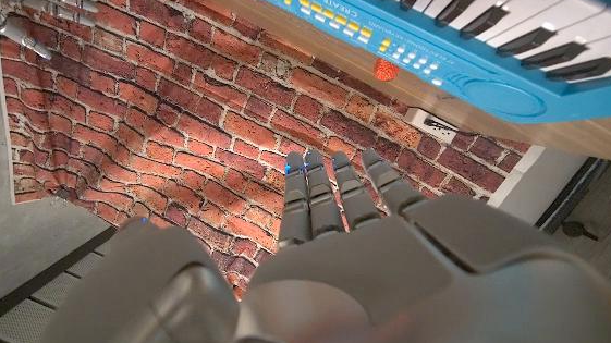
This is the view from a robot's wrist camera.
**Who is nearer to the camera, the spot at pixel 5,162 or the white box at pixel 440,124?**
the white box at pixel 440,124

**How far is the white box at pixel 440,124 away from the small red ball at pixel 383,69 (cm)? A rough figure will do. Write numbers in words.**
thirty-eight centimetres

**Who's farther from the camera here, the small red ball at pixel 383,69 or the spot at pixel 557,158?**
the spot at pixel 557,158

**depth from camera for the spot at pixel 46,278
Use cm. A rough figure will do. Write numbers in words.**
one hundred twenty-five centimetres

**distance camera the spot at pixel 325,131
Use cm. A rough figure will do. Write numbers in words.**
seventy-eight centimetres

**I want to know how far the spot at pixel 89,186 is from the camera. Use cm. A rough figure will do. Write numbers in words.**
ninety centimetres

